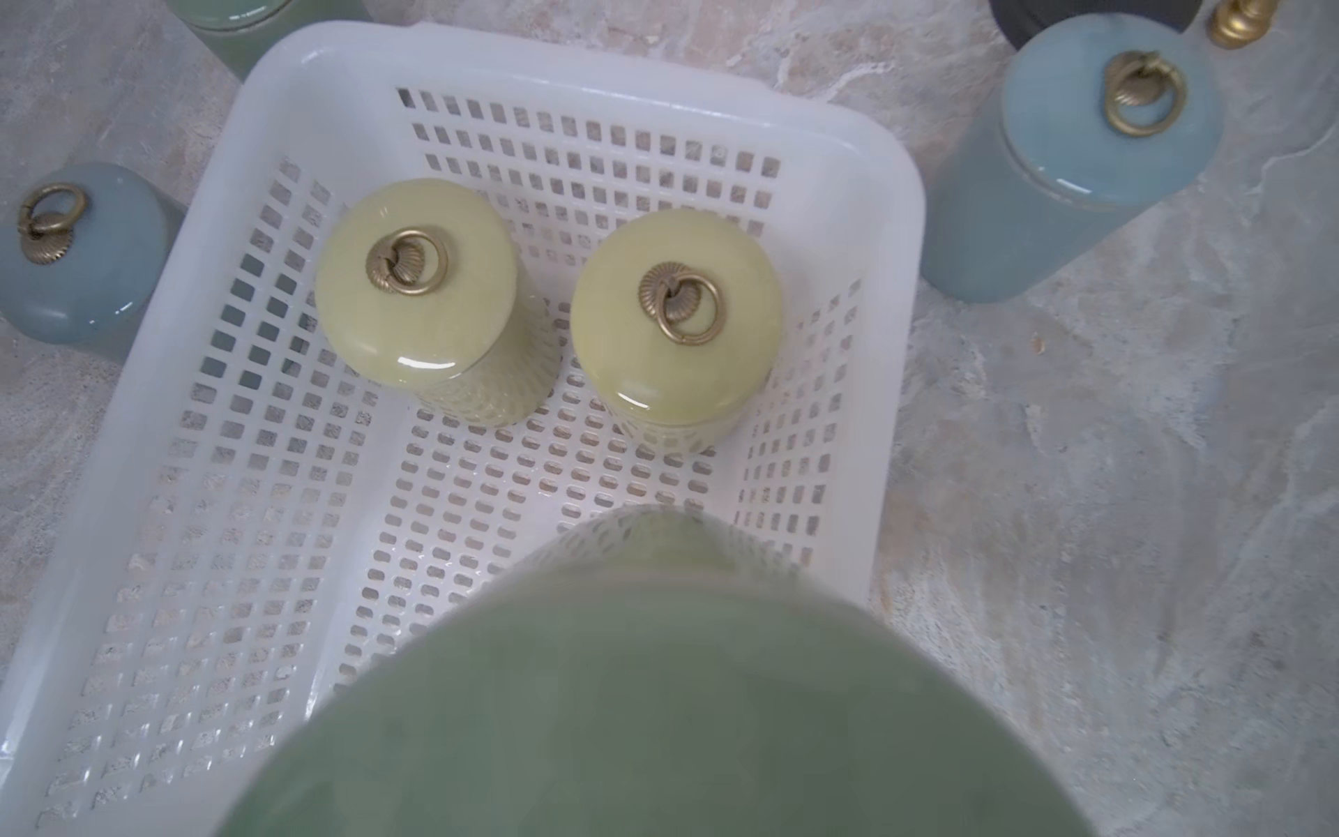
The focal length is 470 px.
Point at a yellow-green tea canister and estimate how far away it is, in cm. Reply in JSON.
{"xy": [429, 303], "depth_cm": 17.7}
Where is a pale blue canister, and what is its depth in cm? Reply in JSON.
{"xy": [1095, 134], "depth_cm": 17.8}
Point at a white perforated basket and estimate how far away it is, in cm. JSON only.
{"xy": [290, 515], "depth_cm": 23.1}
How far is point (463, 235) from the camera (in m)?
0.180
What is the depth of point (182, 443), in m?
0.187
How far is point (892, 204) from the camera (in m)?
0.163
